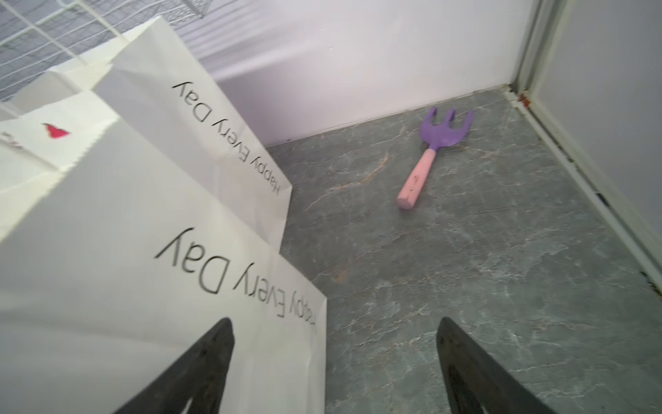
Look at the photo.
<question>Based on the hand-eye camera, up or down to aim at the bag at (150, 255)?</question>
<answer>For the jaws to point directly at the bag at (150, 255), the camera frame direction is up.</answer>
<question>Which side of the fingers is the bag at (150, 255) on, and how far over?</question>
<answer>For the fingers to line up with the bag at (150, 255), the hand should shift 9.0cm left.</answer>
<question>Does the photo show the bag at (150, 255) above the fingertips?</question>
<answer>Yes.</answer>
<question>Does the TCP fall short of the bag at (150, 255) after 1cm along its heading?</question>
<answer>Yes</answer>
